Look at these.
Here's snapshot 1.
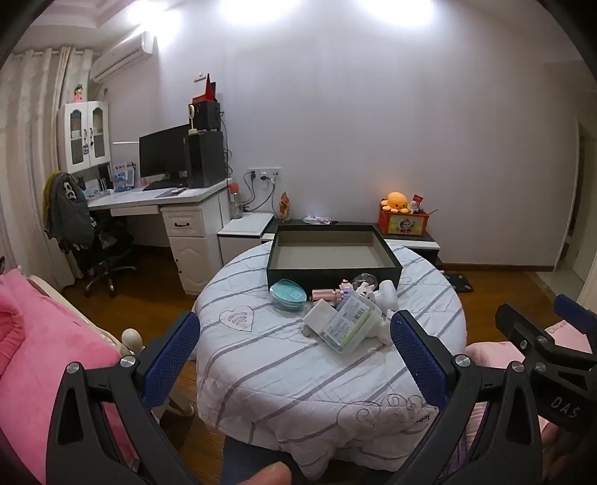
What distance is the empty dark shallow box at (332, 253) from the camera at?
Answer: 23.9 in
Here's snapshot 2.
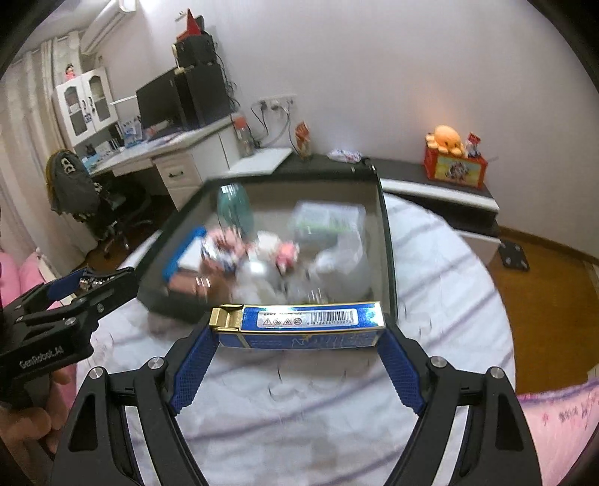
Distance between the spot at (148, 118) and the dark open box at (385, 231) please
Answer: 73.7 in
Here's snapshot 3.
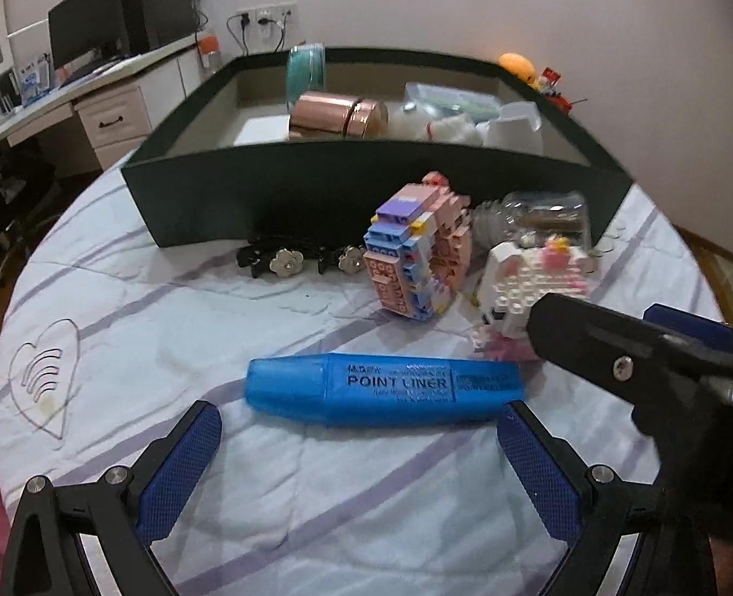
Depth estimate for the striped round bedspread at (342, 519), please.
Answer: 3.6 in
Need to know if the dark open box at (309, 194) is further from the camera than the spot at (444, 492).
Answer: yep
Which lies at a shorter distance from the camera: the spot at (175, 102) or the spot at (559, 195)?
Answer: the spot at (559, 195)
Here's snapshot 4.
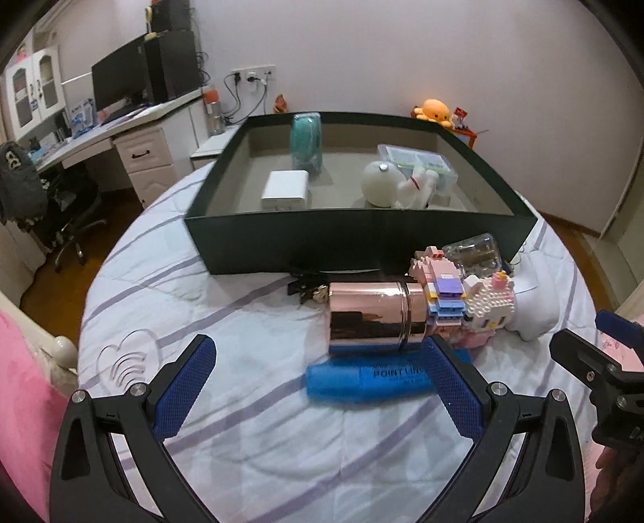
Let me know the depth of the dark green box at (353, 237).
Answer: 6.3 in
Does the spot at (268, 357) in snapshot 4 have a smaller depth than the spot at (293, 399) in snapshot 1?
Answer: yep
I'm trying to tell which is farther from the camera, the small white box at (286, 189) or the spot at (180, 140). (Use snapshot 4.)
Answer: the spot at (180, 140)
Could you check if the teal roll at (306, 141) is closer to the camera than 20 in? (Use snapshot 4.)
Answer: yep
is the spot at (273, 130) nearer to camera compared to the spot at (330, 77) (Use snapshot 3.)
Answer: yep
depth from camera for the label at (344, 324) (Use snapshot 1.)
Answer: 12.6 in
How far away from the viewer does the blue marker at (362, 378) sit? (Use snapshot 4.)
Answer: 4.7 in
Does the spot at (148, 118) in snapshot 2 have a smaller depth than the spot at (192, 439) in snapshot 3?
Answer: nope
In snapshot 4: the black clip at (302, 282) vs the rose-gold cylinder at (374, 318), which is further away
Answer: the black clip
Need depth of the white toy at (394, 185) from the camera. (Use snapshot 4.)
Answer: 7.7 in
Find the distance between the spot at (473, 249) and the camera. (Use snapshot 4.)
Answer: 5.1 in
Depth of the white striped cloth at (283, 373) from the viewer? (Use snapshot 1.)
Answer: 11.4 in
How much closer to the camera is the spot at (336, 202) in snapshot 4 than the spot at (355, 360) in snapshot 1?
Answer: 2.6 in
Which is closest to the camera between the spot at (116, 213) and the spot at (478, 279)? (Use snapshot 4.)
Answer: the spot at (478, 279)
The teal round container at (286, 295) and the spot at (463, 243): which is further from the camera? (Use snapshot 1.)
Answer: the spot at (463, 243)
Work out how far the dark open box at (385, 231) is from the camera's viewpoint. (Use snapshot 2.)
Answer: 8.6 in
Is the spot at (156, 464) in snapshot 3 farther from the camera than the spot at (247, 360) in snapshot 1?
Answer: nope
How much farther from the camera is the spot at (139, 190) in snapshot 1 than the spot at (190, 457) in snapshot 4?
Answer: 60.3 in
